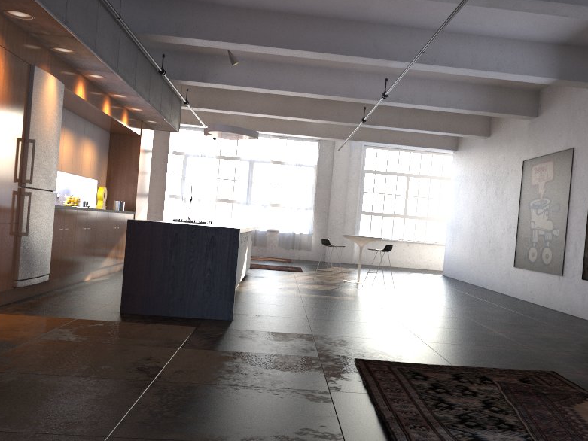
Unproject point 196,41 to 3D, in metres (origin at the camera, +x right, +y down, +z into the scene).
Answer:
(-1.35, -2.48, 9.46)

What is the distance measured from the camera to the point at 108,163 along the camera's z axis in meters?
12.4

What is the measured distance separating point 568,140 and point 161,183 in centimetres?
1064

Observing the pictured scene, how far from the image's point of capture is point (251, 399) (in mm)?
3901

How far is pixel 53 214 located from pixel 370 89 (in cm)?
647

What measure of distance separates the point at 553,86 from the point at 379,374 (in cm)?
880

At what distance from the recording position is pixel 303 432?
334 cm

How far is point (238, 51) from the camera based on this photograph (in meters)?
11.8

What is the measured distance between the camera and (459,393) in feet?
14.1

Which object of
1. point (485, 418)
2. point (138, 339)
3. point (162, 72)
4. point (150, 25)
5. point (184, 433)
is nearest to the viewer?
point (184, 433)

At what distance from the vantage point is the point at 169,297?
22.9ft

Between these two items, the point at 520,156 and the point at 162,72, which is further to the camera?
the point at 520,156

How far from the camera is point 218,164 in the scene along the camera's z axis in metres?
20.8

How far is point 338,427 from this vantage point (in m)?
3.47

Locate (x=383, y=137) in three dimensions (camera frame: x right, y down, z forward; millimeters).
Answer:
(2434, -2259, 18041)

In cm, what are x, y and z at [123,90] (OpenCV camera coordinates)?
(-237, -180, 956)

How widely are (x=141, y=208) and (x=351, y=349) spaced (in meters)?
8.03

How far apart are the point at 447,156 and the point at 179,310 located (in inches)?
619

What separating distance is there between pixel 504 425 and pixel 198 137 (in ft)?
58.9

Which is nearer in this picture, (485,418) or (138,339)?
(485,418)

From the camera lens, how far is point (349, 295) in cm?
1061

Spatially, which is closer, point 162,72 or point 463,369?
point 463,369

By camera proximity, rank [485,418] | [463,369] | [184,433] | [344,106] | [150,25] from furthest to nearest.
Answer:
[344,106]
[150,25]
[463,369]
[485,418]
[184,433]
